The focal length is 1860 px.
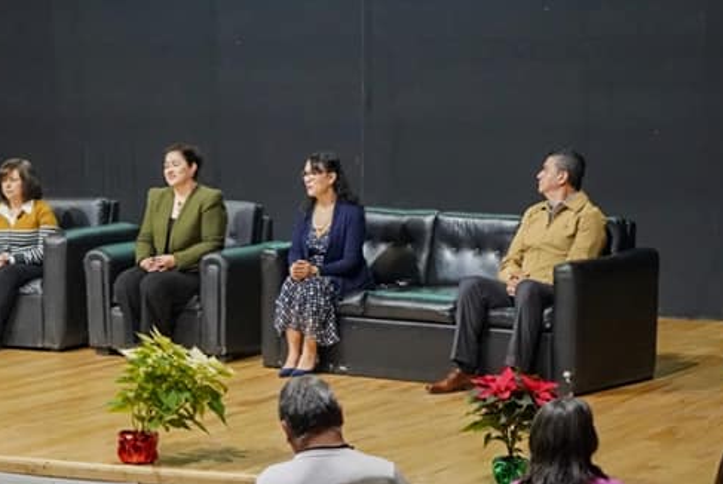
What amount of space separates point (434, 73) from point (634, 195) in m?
1.31

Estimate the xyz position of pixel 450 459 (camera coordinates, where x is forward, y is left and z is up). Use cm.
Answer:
(623, -30, -73)

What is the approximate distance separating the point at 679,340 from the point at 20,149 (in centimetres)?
452

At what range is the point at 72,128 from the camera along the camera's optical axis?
11.3 meters

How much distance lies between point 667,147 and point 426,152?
1.37m

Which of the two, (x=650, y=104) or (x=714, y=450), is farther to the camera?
(x=650, y=104)

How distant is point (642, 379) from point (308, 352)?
1457 mm

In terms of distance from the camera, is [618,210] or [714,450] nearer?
[714,450]

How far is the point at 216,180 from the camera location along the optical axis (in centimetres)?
1086

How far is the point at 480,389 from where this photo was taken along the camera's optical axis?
19.2ft

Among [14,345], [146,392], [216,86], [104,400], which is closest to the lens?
[146,392]

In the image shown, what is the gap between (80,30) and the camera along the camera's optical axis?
36.8 ft

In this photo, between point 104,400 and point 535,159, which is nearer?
point 104,400

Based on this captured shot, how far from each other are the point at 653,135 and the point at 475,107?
1.02 metres

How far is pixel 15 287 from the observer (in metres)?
8.96

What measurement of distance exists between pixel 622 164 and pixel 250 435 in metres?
3.67

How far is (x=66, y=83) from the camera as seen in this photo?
11.3m

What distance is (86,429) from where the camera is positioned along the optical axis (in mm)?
6829

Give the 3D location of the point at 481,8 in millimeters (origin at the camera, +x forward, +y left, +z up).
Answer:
(10015, -643, 1250)

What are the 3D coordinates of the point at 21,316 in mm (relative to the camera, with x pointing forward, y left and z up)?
(9029, 1657, -365)

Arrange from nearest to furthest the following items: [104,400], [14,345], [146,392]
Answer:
[146,392] < [104,400] < [14,345]

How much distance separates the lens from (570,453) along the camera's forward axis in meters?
4.35

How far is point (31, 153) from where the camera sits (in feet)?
37.5
